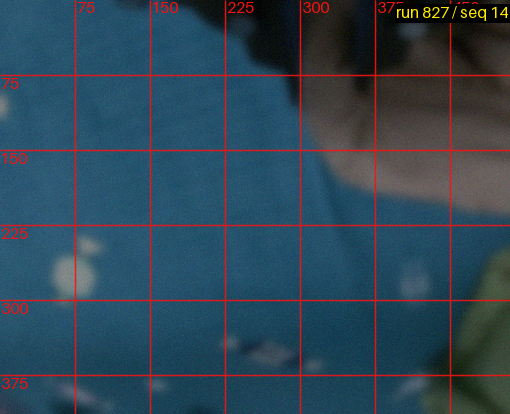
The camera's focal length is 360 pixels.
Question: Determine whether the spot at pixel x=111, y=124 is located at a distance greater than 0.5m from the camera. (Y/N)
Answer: N.

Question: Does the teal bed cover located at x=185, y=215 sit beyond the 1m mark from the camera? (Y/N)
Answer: N.

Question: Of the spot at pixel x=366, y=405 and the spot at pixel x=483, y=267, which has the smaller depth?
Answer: spot at pixel x=483, y=267

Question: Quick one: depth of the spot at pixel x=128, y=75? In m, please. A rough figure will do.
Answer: 0.32

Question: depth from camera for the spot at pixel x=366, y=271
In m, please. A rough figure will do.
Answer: 0.44

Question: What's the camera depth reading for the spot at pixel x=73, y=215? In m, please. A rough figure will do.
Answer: 0.41

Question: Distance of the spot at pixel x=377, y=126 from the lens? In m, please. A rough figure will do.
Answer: 0.10

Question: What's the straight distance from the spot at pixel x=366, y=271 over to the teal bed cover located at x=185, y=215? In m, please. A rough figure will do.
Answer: 0.23

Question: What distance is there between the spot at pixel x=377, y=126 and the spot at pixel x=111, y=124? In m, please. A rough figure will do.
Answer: 0.31

